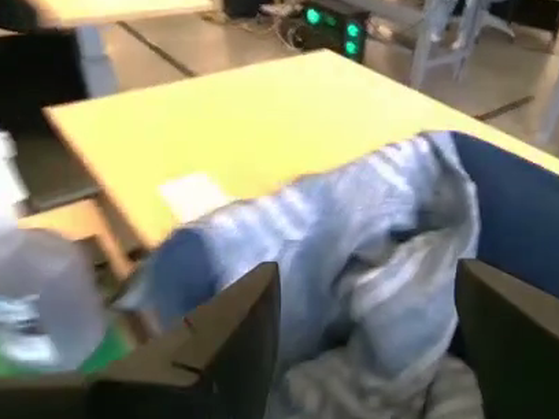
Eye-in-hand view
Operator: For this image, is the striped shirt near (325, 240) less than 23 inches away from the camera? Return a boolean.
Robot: true
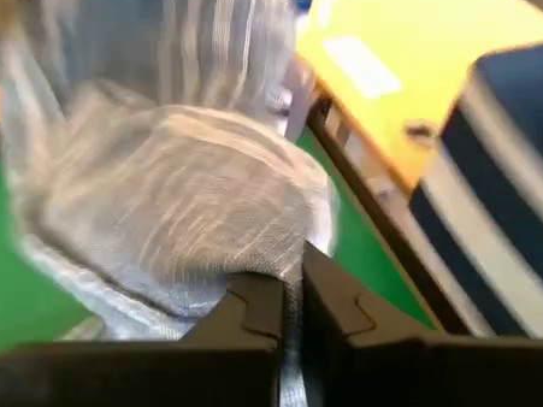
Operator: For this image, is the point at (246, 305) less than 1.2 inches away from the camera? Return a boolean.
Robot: false
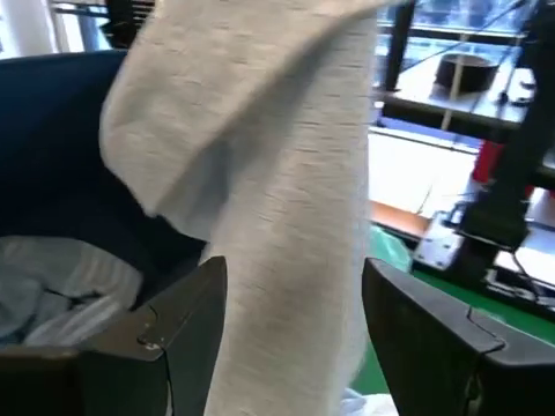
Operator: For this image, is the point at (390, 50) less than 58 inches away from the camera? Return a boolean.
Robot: true
